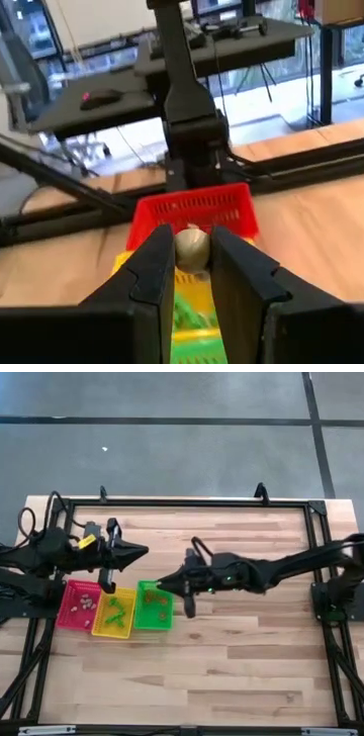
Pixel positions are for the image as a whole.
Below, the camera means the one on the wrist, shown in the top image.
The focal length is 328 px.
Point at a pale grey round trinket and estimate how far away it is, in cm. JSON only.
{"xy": [191, 246], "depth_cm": 10.1}
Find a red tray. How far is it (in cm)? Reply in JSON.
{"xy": [194, 213], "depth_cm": 46.6}
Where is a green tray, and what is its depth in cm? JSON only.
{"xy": [197, 350], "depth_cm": 26.2}
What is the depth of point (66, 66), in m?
2.921
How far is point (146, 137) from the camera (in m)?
2.854
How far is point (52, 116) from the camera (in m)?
0.938
